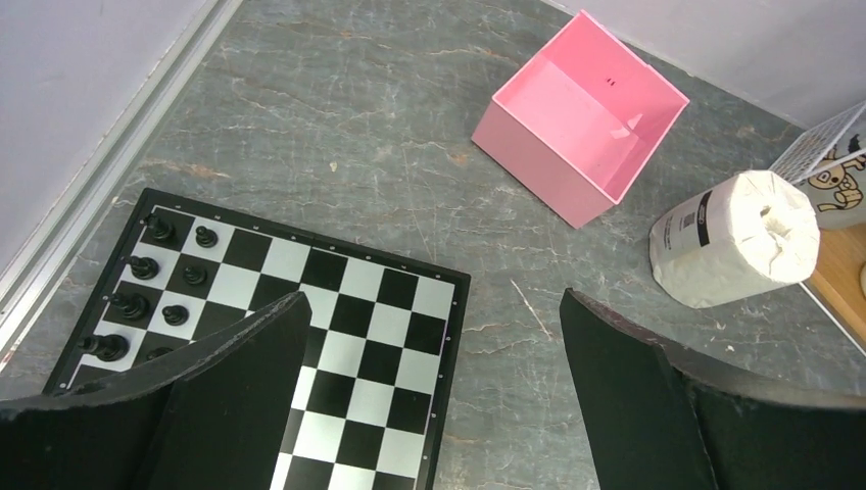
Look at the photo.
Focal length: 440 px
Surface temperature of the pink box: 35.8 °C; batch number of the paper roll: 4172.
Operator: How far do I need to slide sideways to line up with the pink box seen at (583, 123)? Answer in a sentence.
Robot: It comes to 16.9 cm right.
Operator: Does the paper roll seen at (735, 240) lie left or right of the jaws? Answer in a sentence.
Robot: Pretty sure it's right.
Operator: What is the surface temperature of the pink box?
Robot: The surface temperature of the pink box is 35.8 °C.
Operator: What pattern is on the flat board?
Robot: It has a checkered pattern of black and white squares.
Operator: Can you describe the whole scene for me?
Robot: A chessboard with some black pieces along one side lies on a grey, marble-like surface, partly hidden by the dark gripper fingers. An empty pink box and a wrapped white roll sit toward the right. Part of an item with a cartoon animal on it shows at the right edge.
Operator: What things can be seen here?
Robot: There is a chessboard with black chess pieces, an open pink box, a wrapped white paper roll, a partly visible item with a cartoon animal on it, and two dark gripper fingers.
